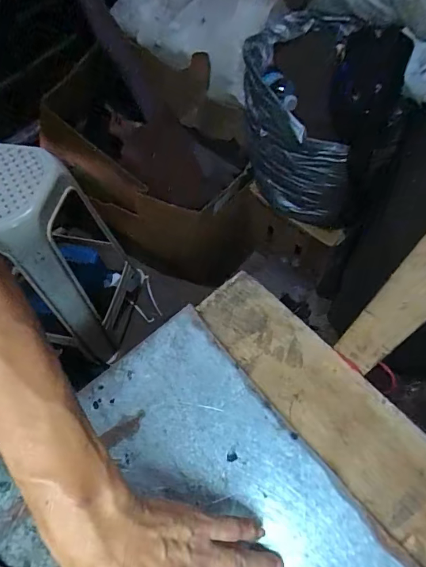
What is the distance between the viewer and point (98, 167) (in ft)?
4.307

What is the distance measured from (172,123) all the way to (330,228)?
0.675 meters

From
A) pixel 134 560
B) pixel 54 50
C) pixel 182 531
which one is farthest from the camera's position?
pixel 54 50

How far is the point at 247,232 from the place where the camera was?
54.57 inches

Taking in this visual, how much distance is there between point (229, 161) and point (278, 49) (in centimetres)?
40.0

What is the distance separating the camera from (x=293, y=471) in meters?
0.345

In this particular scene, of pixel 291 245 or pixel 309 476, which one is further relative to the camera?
pixel 291 245

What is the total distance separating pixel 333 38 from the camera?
115.7 centimetres

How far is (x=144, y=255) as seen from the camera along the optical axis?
1468mm

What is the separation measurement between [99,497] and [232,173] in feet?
4.429

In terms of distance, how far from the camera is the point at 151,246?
1.453 meters

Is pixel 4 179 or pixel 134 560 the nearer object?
pixel 134 560

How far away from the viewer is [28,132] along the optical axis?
4.362 feet

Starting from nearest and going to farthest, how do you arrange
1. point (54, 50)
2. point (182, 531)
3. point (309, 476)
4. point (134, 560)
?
point (134, 560) → point (182, 531) → point (309, 476) → point (54, 50)

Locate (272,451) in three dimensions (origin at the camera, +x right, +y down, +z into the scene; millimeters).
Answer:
(52, 147, 353)

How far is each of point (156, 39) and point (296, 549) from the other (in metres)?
1.670

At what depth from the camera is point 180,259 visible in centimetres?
147.8

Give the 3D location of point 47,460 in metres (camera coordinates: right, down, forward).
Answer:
(-0.096, 0.103, 0.228)

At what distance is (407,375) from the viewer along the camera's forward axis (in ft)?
4.331

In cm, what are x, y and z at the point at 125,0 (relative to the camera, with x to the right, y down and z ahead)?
(-30.3, -96.6, 144.4)

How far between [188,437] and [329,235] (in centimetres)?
101.8

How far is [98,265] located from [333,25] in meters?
1.005

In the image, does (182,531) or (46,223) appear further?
(46,223)
